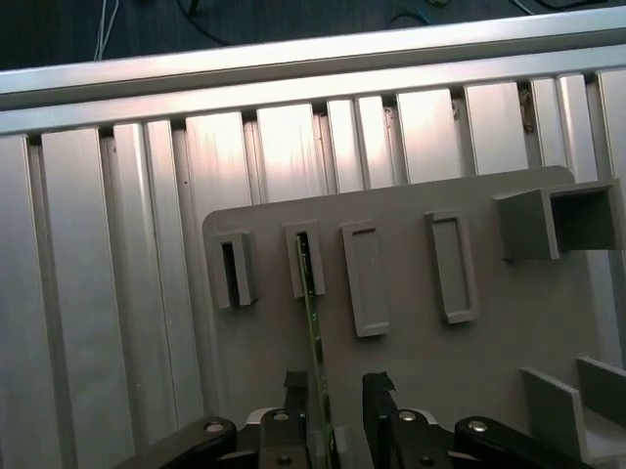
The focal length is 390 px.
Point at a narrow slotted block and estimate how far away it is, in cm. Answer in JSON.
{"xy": [448, 234], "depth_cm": 20.1}
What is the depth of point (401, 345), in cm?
20.8
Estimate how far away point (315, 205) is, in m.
0.209
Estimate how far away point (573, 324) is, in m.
0.212
